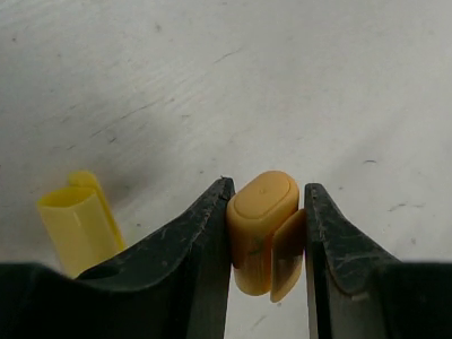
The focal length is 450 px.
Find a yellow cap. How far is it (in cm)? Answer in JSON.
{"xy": [75, 211], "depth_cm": 15.1}
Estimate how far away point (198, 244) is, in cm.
9.1
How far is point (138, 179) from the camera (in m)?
0.182
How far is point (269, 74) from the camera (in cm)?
21.1
